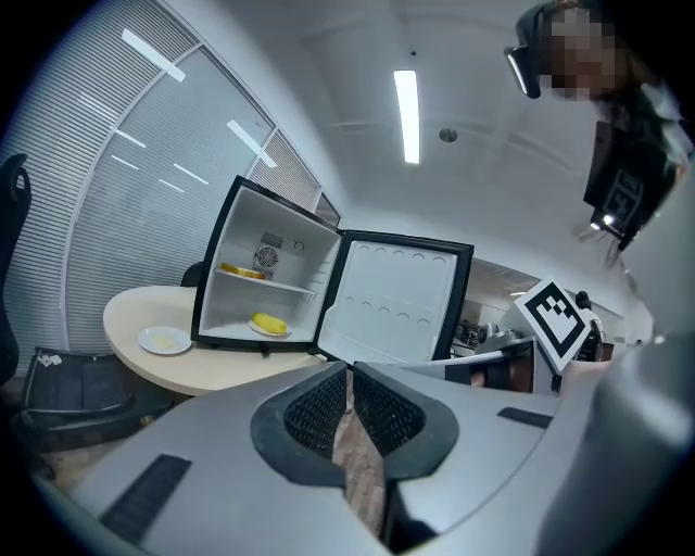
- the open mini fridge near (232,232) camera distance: 52 centimetres
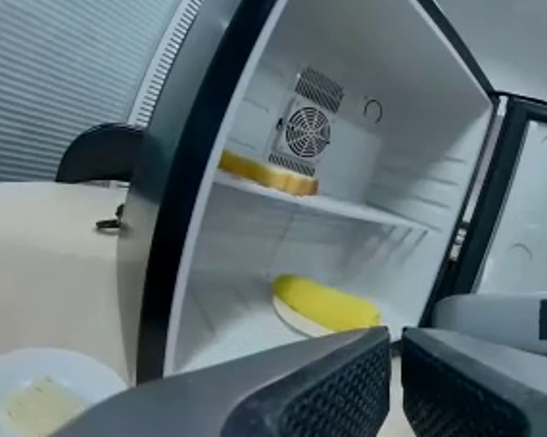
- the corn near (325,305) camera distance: 37 centimetres
